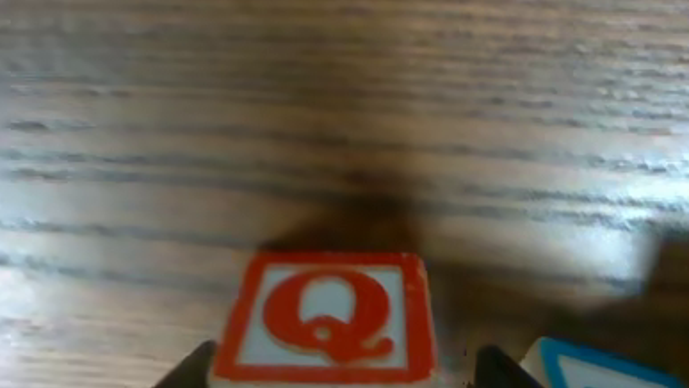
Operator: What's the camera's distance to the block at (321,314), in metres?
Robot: about 0.08 m
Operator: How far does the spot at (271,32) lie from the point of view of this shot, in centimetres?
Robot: about 8 cm
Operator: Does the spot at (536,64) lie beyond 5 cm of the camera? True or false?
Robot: true
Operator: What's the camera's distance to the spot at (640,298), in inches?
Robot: about 4 in
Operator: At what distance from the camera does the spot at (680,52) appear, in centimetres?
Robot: about 8 cm
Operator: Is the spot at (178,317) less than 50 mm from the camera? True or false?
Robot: false
